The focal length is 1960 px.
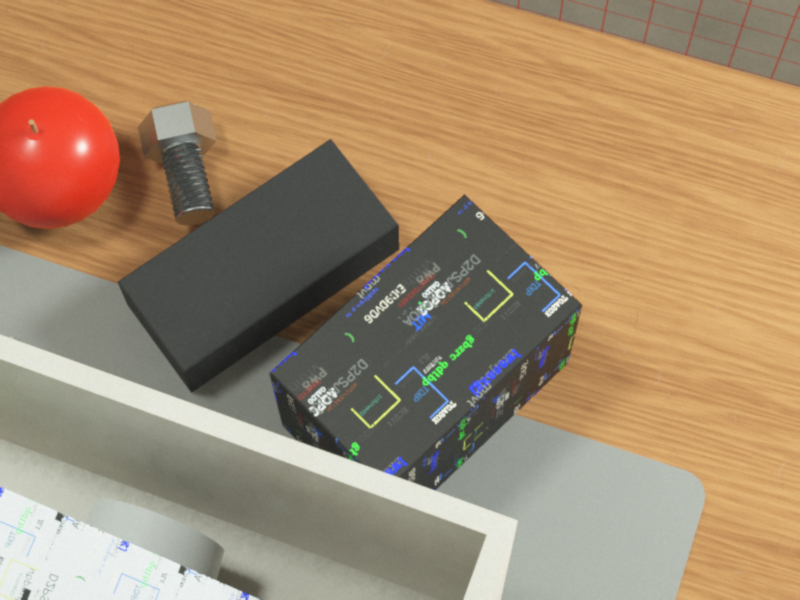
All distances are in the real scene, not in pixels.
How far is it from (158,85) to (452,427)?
26.2cm

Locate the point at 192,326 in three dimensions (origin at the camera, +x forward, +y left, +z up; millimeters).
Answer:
(900, 95, -12)

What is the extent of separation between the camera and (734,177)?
0.960m

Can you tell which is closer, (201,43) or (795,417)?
(795,417)

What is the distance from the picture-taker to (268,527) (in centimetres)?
87.7

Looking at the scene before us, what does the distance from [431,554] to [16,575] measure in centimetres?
17.4

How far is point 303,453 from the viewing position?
0.740 meters

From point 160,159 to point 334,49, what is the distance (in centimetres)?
10.5

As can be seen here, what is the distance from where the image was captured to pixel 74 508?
90.5 cm

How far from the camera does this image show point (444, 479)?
0.905 meters

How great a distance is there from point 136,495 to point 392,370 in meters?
0.150

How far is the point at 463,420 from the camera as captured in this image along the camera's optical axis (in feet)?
2.739

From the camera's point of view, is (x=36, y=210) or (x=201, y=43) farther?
(x=201, y=43)

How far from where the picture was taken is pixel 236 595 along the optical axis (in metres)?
0.754

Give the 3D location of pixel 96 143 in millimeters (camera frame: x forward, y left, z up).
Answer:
(913, 141, 73)

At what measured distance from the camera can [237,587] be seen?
89.2 cm
